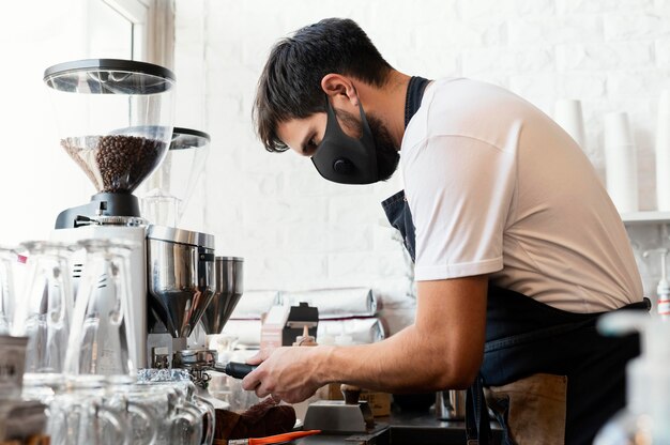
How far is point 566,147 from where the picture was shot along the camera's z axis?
1.53 meters

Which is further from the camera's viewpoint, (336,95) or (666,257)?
(666,257)

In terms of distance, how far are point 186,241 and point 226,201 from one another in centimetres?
170

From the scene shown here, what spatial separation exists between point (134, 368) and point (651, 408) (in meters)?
0.68

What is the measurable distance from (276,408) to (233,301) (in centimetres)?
52

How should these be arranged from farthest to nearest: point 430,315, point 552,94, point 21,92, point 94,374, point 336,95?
point 552,94 > point 21,92 > point 336,95 > point 430,315 > point 94,374

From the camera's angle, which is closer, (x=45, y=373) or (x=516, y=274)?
(x=45, y=373)

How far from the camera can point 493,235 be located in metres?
1.37

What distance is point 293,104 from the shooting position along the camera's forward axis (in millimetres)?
1742

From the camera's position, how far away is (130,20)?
3363 mm

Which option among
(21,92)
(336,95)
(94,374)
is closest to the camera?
(94,374)

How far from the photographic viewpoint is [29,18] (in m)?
2.63

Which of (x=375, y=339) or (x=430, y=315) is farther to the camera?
(x=375, y=339)

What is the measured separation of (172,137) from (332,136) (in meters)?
0.80

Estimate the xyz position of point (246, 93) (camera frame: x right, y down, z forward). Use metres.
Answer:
(-0.35, -0.52, 3.39)

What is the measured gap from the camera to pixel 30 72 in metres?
2.62

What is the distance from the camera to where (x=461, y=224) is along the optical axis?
1.36 metres

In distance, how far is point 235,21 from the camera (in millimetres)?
3416

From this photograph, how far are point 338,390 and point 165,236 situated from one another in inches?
36.6

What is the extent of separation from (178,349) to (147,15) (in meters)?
2.09

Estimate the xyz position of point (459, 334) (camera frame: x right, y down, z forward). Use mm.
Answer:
(202, 181, 1364)

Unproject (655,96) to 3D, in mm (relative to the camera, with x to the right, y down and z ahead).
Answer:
(1153, -452, 3033)

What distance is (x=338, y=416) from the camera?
1914 mm
